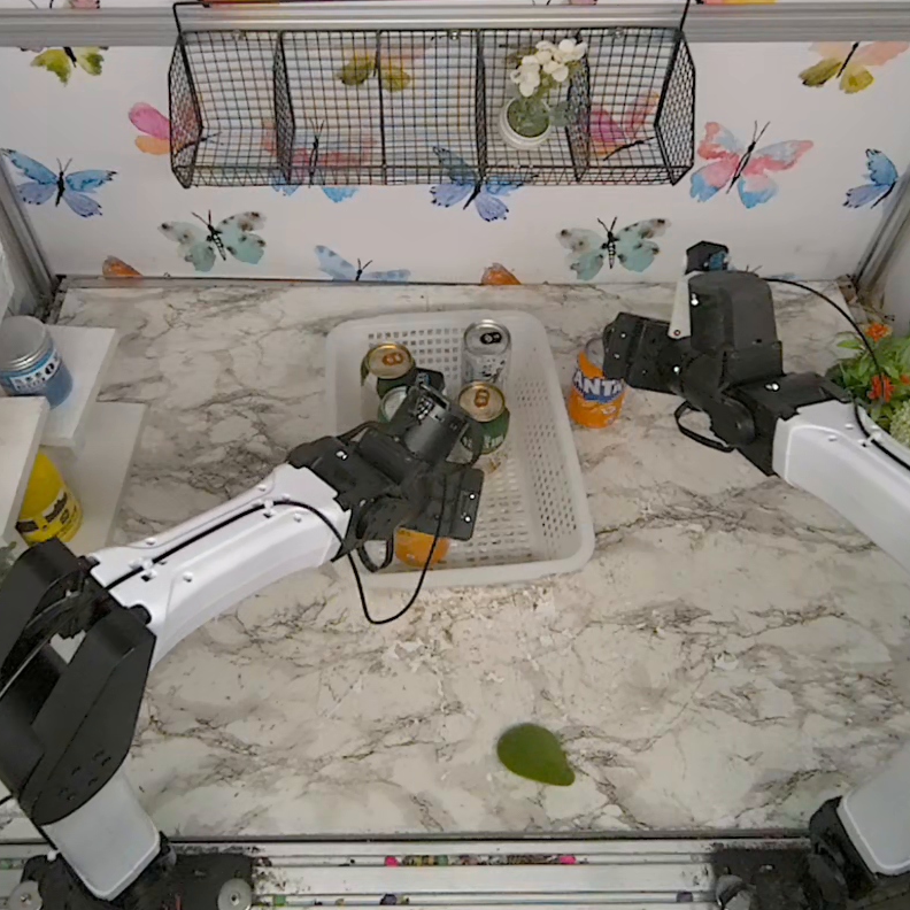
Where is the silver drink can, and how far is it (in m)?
(486, 342), 0.975 m
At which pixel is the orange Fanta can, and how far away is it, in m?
(595, 399), 1.023 m
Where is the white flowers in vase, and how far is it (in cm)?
(542, 74), 90.5 cm
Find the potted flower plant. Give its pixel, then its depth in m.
(871, 371), 0.920 m
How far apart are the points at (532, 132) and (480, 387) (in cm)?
29.3
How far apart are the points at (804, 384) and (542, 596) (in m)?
0.389
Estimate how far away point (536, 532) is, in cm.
97.7
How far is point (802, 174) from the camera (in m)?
1.122
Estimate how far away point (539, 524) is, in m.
0.972
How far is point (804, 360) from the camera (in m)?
1.149
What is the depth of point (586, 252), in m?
1.212
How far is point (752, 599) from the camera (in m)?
0.938
